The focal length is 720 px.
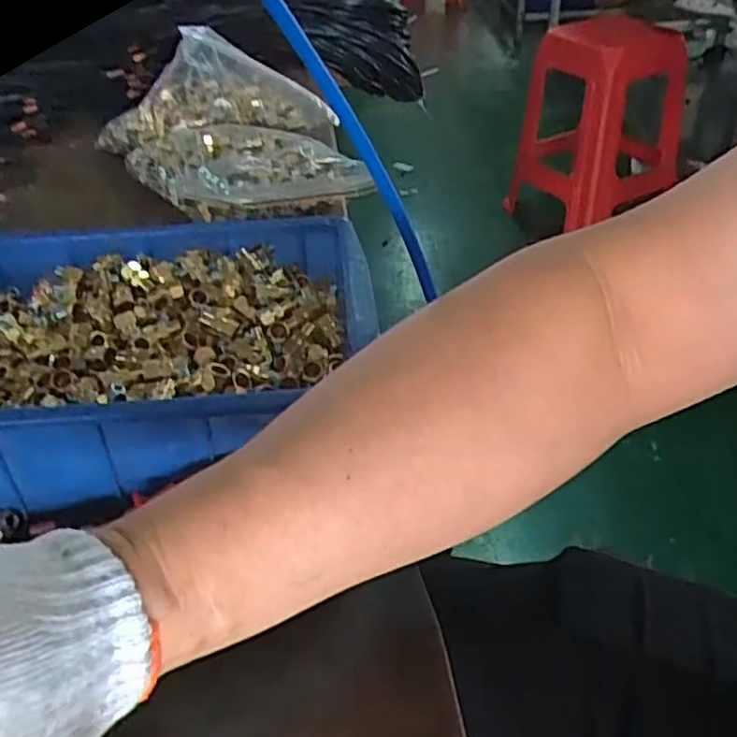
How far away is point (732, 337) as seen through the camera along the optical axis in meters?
0.272

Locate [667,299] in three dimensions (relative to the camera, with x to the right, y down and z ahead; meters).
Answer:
(0.117, -0.027, 0.280)

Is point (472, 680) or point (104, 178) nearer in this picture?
point (472, 680)

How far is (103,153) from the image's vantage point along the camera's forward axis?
0.790 m

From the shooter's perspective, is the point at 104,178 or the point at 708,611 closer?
the point at 708,611

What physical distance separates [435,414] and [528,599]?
0.256 meters

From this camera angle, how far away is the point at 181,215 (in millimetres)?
658

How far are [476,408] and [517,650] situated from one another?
0.798 ft

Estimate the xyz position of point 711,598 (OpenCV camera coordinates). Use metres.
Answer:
(0.223, 0.150, 0.467)

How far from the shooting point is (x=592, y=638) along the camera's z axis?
44.1 cm

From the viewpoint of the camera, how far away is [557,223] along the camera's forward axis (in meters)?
2.281

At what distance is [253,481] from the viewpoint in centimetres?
23.2

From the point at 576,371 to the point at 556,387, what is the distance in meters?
0.012

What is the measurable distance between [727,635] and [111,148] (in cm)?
72.8

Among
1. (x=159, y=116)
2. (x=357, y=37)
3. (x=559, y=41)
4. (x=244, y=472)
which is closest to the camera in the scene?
(x=244, y=472)

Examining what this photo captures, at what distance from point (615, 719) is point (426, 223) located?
1.823 m

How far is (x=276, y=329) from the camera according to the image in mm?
432

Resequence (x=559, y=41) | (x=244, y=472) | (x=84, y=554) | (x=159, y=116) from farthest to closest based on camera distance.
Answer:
(x=559, y=41), (x=159, y=116), (x=244, y=472), (x=84, y=554)

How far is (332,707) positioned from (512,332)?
174 millimetres

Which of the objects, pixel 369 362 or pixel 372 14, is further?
pixel 372 14

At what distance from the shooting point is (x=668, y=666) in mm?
426

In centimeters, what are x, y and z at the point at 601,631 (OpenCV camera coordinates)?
(14.5, 16.3, 44.4)

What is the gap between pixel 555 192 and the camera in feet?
7.197
